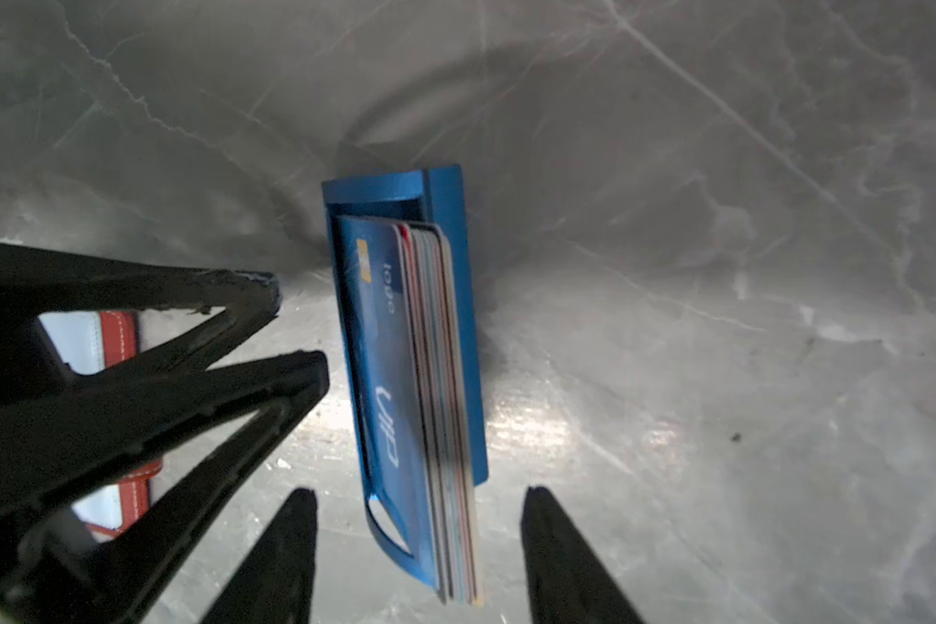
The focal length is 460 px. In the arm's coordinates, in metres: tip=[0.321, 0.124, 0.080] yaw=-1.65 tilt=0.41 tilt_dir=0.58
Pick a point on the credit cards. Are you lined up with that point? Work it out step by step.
Credit cards: pixel (432, 383)
Going straight down, the gripper lands at: (426, 463)
Offset right in the image ≈ 0.001 m
Offset up in the image ≈ 0.019 m
Image right, in the arm's axes = (cos(yaw), sin(yaw)) = (cos(-1.65), sin(-1.65)) = (-0.079, -0.997)
Image up, in the arm's axes = (-sin(yaw), cos(yaw)) = (0.997, -0.079)
Move = offset right × image right + offset up × image up = 0.001 × (-0.079, -0.997) + 0.019 × (0.997, -0.079) = (0.019, -0.002) m
New position = tip + move = (0.321, 0.124) + (0.019, -0.002) = (0.340, 0.122) m
Distance to move = √(0.019² + (-0.002)²) = 0.019 m
Lined up (within 0.02 m)? 0.019 < 0.02, so yes
